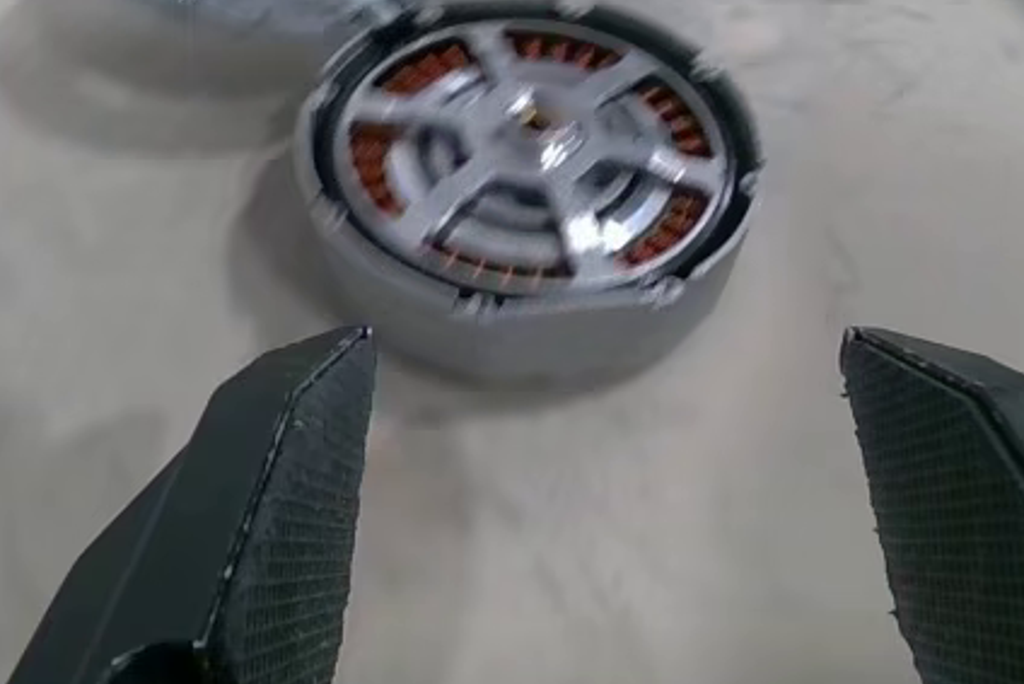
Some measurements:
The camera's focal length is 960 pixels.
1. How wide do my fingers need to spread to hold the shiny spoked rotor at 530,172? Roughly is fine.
3 inches.
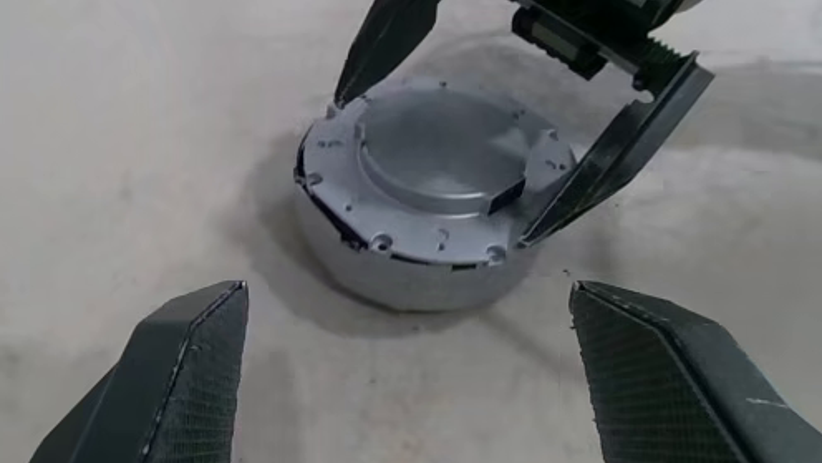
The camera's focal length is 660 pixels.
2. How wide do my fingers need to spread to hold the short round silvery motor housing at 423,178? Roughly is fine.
3 inches.
